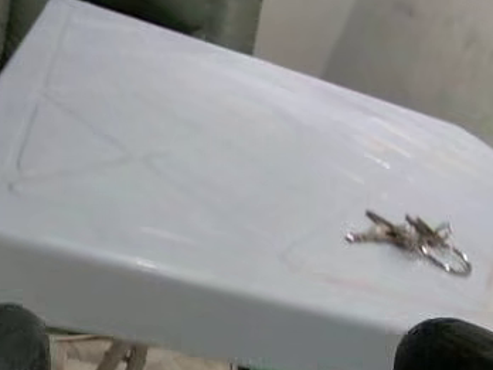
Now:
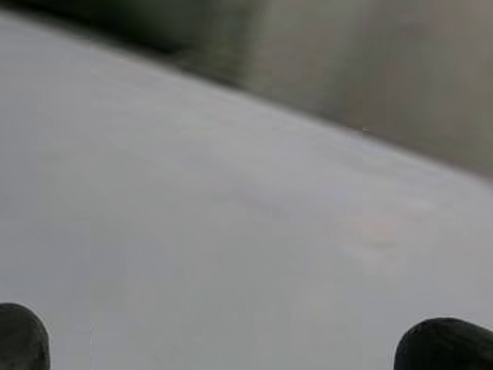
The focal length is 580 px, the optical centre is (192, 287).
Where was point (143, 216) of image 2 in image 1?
[238, 124]
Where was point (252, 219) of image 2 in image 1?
[300, 132]
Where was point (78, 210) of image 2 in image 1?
[203, 118]
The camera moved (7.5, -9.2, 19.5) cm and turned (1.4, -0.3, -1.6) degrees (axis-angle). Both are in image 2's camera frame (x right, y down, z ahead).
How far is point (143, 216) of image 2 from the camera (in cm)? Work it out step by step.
In image 1: (238, 124)
Lens distortion: small
Corrected for the turn = (238, 124) rotated by (-1.4, 0.3, 1.6) degrees = (245, 140)
Parallax in x = 245 - 143 = 102 px
Pixels from centre = 245 - 192 = 53 px
Depth = (focal length × move right - pixels from centre × move ahead) / parallax = (580 × 7.5 - 53 × 19.5) / 102 = (4350 - 1033.5) / 102 = 3316.5 / 102 = 32.5 cm
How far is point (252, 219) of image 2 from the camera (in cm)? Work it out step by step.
In image 1: (300, 132)
Lens distortion: small
Corrected for the turn = (300, 132) rotated by (-1.4, 0.3, 1.6) degrees = (307, 150)
Parallax in y = 150 - 219 = -69 px
Pixels from centre = 150 - 287 = -137 px
Depth = (focal length × move down - pixels from centre × move ahead) / parallax = (580 × (-9.2) - (-137) × 19.5) / (-69) = (-5336 - (-2671.5)) / (-69) = -2664.5 / (-69) = 38.6 cm
